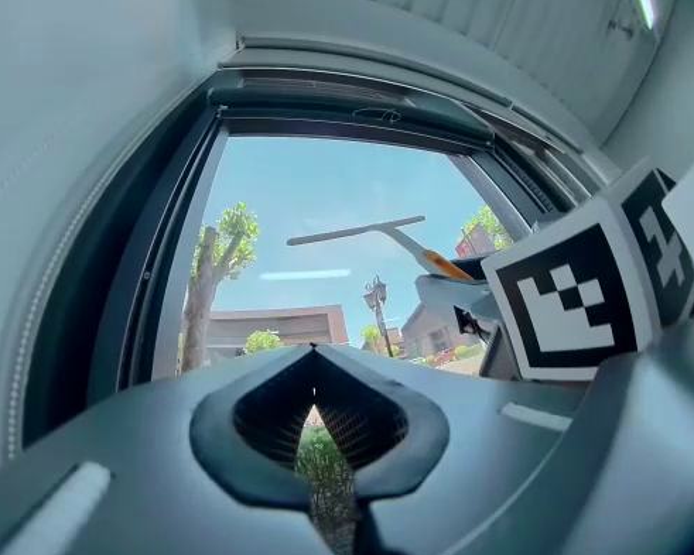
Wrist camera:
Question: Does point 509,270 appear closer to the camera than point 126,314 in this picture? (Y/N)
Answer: Y

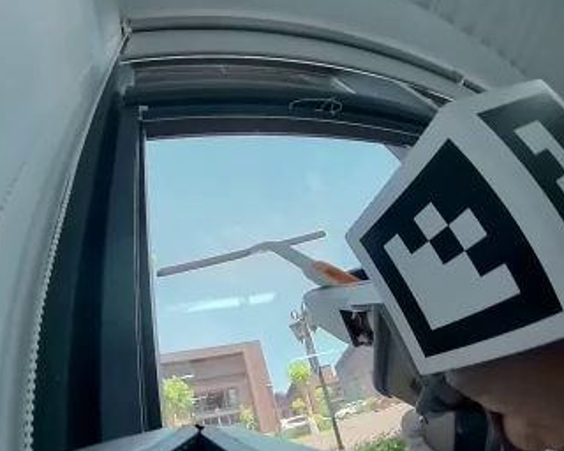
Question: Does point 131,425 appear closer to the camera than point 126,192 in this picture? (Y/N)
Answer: Y

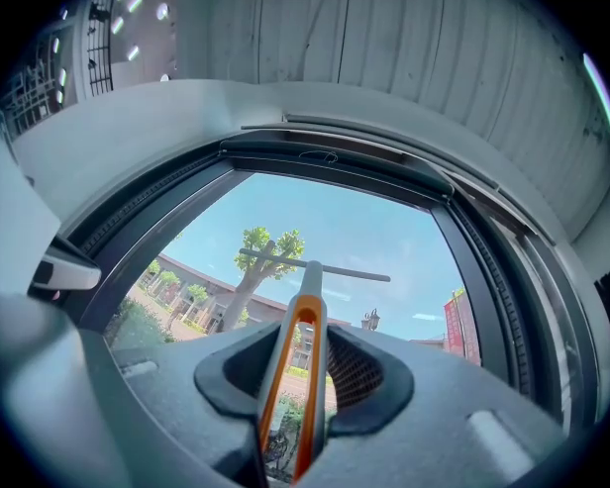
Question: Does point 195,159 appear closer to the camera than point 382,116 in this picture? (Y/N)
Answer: Y

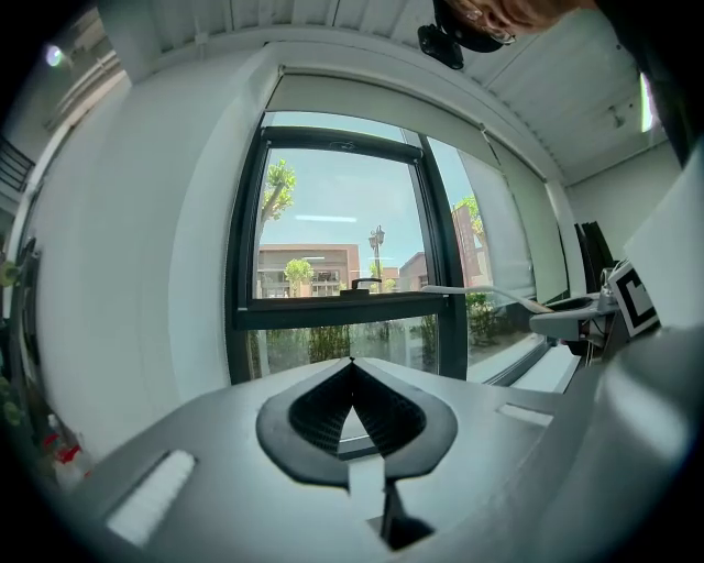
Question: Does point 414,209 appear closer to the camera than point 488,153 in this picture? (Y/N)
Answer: Y

